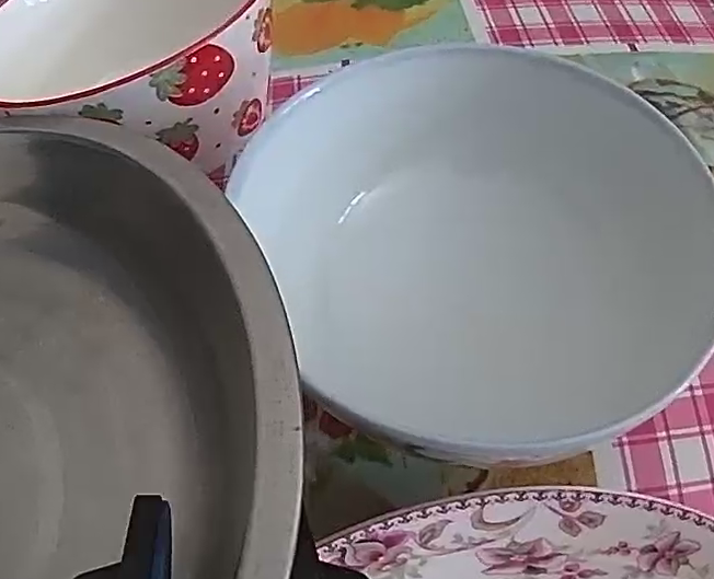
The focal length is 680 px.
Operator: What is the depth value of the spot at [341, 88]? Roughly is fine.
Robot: 17 centimeters
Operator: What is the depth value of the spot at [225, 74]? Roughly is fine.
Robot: 19 centimeters
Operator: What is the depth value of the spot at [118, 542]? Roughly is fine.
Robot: 13 centimeters
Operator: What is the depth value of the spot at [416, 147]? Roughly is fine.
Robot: 18 centimeters
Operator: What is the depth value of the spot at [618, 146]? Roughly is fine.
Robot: 16 centimeters
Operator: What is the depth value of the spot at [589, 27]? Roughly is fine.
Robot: 26 centimeters
